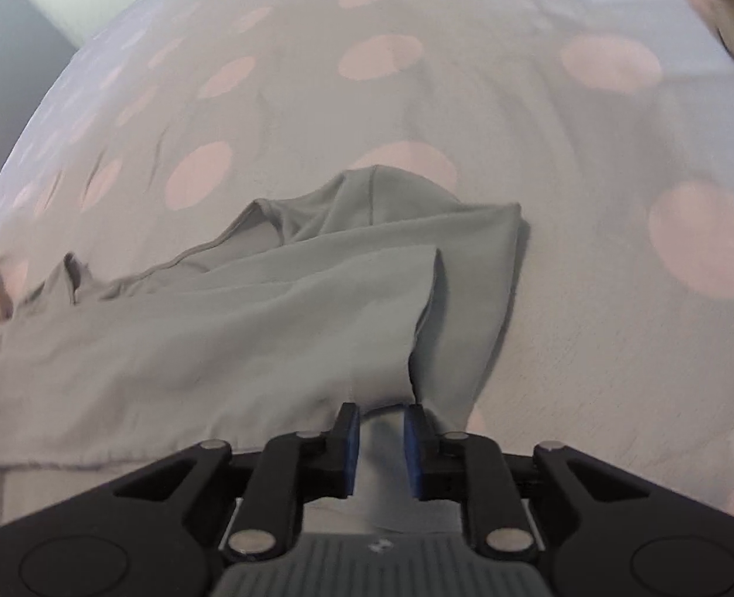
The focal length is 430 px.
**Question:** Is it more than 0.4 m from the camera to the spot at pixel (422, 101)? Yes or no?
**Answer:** No

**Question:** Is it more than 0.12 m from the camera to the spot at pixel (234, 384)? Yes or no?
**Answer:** Yes

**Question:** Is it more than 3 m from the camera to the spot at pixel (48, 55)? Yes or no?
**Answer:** No

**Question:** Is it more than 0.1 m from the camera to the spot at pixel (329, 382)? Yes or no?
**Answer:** Yes

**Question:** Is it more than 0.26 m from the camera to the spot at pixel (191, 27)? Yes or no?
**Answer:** Yes

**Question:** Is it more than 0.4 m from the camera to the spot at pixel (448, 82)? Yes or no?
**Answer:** No

